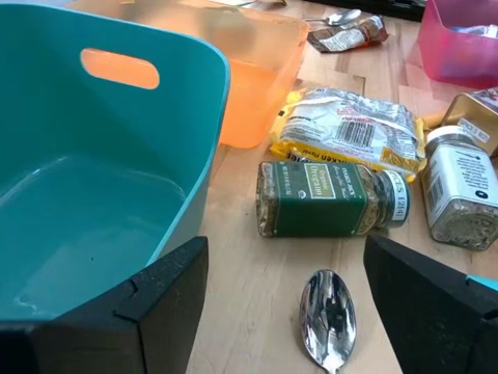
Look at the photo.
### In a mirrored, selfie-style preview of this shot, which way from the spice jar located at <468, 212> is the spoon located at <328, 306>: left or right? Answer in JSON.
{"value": "right"}

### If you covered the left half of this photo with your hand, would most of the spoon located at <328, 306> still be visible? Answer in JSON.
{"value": "yes"}

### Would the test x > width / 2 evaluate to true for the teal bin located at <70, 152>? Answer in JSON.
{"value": "no"}

